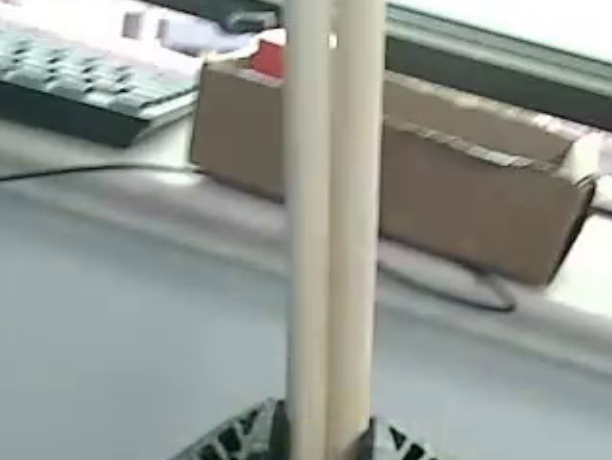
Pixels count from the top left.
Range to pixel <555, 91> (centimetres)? 71.5 centimetres
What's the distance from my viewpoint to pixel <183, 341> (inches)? 18.0 inches
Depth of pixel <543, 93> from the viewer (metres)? 0.718 metres
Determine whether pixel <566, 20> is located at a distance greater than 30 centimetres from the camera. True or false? True
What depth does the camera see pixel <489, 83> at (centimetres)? 72.8 centimetres
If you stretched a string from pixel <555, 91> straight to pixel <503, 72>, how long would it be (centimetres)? 4.5 centimetres
